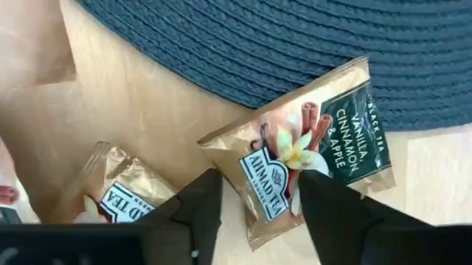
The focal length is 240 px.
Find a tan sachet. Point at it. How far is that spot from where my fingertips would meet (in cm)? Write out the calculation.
Where the fingertips would meet: pixel (261, 175), depth ≈ 10.9 cm
Tan sachet: pixel (315, 131), depth ≈ 9.2 cm
Ahead = object depth − fingertip depth = 9.2 − 10.9 = -1.7 cm
Right of the fingertips ≈ 1.9 cm
Down from the fingertips ≈ -2.0 cm
Distance = √(ahead² + right² + down²) = √((-1.7)² + 1.9² + (-2.0)²) = 3.2 cm
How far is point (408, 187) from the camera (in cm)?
12.2
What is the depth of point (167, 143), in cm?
9.7
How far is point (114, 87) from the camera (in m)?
0.090
